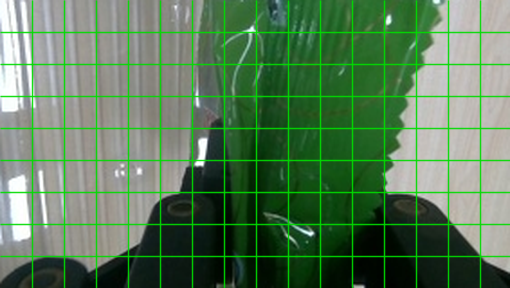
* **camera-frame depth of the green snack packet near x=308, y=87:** 6 cm.
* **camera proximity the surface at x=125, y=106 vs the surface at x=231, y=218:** The surface at x=231, y=218.
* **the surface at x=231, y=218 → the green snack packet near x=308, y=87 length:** 3 cm.
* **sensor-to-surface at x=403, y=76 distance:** 6 cm.
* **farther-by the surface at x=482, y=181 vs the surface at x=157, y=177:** 6 cm.
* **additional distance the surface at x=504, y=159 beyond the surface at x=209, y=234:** 21 cm.
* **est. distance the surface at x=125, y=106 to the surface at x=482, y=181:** 24 cm.
